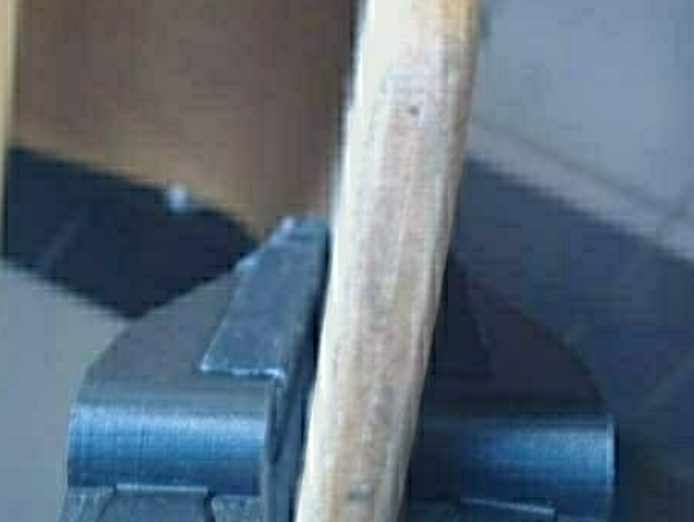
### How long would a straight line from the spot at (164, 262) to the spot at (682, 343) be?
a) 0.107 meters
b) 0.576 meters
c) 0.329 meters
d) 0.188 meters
b) 0.576 meters

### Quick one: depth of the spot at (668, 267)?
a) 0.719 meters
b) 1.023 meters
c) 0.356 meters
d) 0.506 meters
b) 1.023 meters

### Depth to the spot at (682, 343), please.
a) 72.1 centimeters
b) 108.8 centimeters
b) 108.8 centimeters

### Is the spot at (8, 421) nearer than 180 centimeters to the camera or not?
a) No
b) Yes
b) Yes

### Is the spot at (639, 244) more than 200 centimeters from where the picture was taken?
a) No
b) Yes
a) No

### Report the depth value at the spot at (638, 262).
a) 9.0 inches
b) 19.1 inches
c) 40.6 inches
c) 40.6 inches

